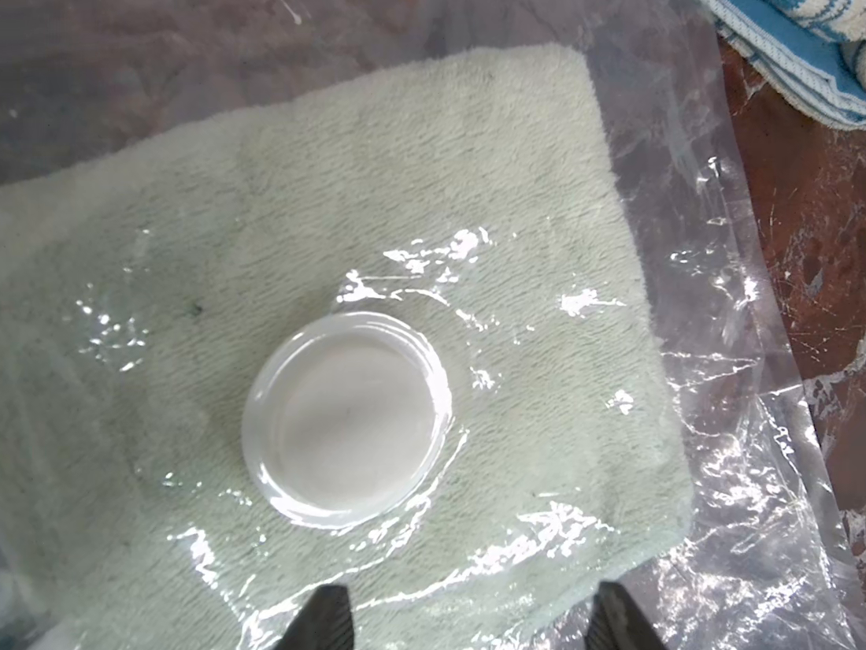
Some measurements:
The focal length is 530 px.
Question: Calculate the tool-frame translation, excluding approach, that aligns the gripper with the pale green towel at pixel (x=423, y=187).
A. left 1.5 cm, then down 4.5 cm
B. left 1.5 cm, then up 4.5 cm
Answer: B

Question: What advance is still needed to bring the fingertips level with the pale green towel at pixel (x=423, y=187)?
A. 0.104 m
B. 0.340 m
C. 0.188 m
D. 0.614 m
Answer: A

